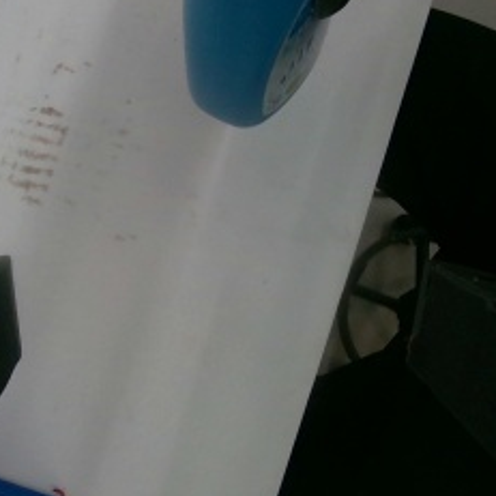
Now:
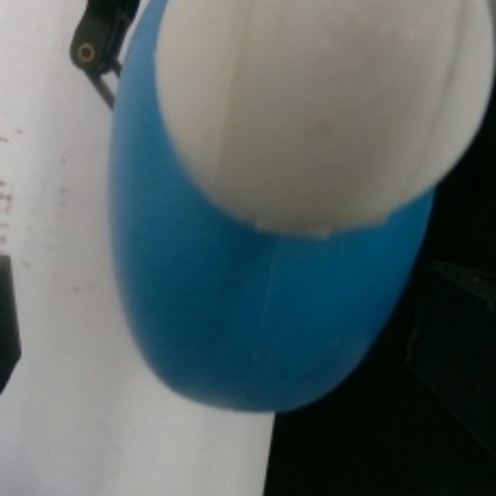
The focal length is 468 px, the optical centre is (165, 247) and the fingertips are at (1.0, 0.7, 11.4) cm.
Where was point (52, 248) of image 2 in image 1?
[100, 189]
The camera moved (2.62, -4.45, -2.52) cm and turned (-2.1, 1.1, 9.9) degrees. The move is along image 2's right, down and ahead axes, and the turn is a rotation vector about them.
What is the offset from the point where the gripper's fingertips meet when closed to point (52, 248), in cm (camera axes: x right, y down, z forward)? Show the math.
Same point in image 1: (100, 189)
Lens distortion: small
With the camera's turn undone = (100, 189) rotated by (2.1, -1.1, -9.9) degrees = (80, 184)
Shift in y = 184 - 248 = -64 px
Pixels from centre = 184 - 247 = -63 px
Depth = (focal length * move down - pixels from centre * move ahead) / shift = (468 * (-4.45) - (-63) * (-2.52)) / (-64) = (-2082.6 - 158.76) / (-64) = -2241.36 / (-64) = 35.0 cm
Right of the camera = (x - centre x) * depth / focal length = (52 - 165) * 35.0 / 468 = -8.5 cm
Down from the camera = (y - centre y) * depth / focal length = (248 - 247) * 35.0 / 468 = 0.1 cm
Offset = (right, down, depth) - fingertips = (-8.5, 0.1, 35.0) - (1.0, 0.7, 11.4) = (-9.5, -0.6, 23.6) cm
Is that point where the fingertips would close? no
